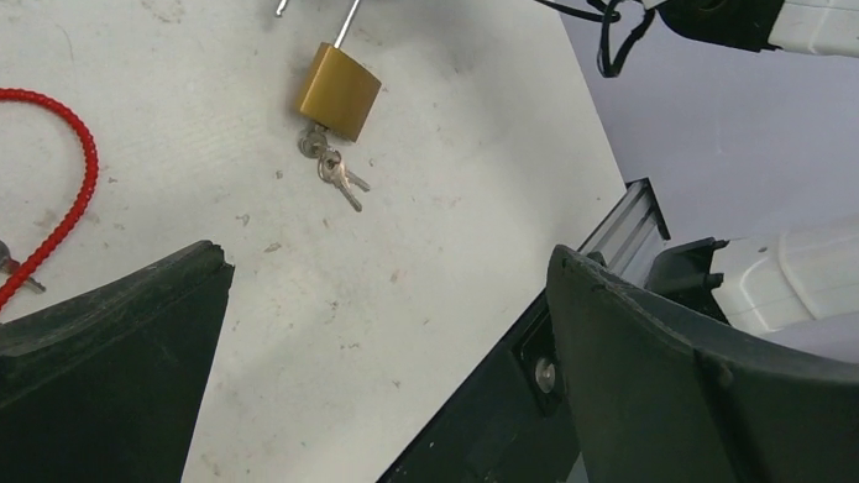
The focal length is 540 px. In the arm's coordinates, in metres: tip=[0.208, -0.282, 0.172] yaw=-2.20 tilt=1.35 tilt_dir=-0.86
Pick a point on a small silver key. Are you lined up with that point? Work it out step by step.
Small silver key: at (333, 171)
Going straight down, the gripper lands at: (154, 311)
Gap right in the image: about 0.098 m
Gap up in the image: about 0.102 m
Image right, in the arm's axes = (cos(yaw), sin(yaw)) = (cos(-2.20), sin(-2.20)) = (-0.589, -0.808)
Image up, in the arm's axes = (-sin(yaw), cos(yaw)) = (0.808, -0.589)
Move = gap right * image right + gap up * image up = 0.098 * (-0.589, -0.808) + 0.102 * (0.808, -0.589) = (0.025, -0.139) m
Goal = tip + move = (0.208, -0.282) + (0.025, -0.139) = (0.233, -0.421) m
Length of the move = sqrt(0.025^2 + (-0.139)^2) = 0.141 m
Lined up (within 0.02 m)? 0.141 >= 0.02, so no
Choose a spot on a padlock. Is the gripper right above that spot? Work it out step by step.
Padlock: at (340, 87)
Going straight down, the gripper lands at: (154, 311)
Gap right in the image: about 0.076 m
Gap up in the image: about 0.142 m
Image right, in the arm's axes = (cos(yaw), sin(yaw)) = (cos(-2.20), sin(-2.20)) = (-0.589, -0.808)
Image up, in the arm's axes = (-sin(yaw), cos(yaw)) = (0.808, -0.589)
Move = gap right * image right + gap up * image up = 0.076 * (-0.589, -0.808) + 0.142 * (0.808, -0.589) = (0.070, -0.145) m
Goal = tip + move = (0.208, -0.282) + (0.070, -0.145) = (0.278, -0.427) m
Length of the move = sqrt(0.070^2 + (-0.145)^2) = 0.161 m
Lined up (within 0.02 m)? 0.161 >= 0.02, so no
